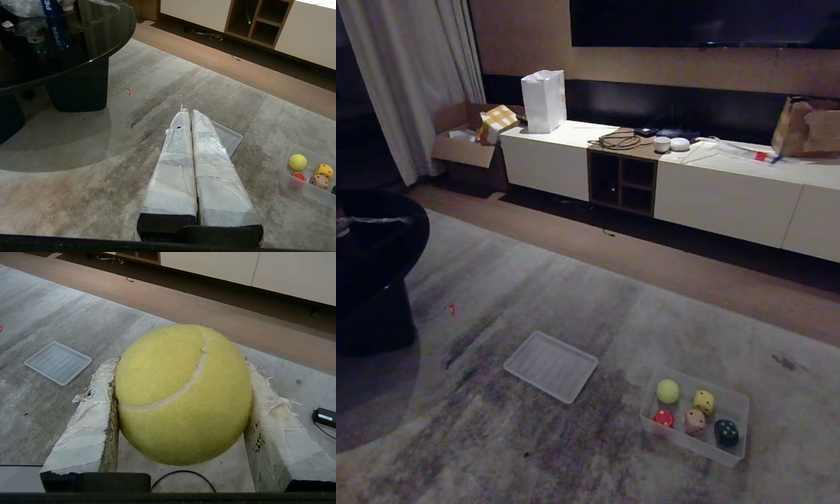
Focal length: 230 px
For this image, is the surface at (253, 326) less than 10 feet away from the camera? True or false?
true
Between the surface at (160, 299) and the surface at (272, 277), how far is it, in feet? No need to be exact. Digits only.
2
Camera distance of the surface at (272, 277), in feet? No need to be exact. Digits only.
4
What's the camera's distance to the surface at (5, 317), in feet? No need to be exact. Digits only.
4
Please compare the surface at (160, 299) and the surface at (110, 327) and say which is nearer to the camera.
surface at (110, 327)
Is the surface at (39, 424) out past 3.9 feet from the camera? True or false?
false
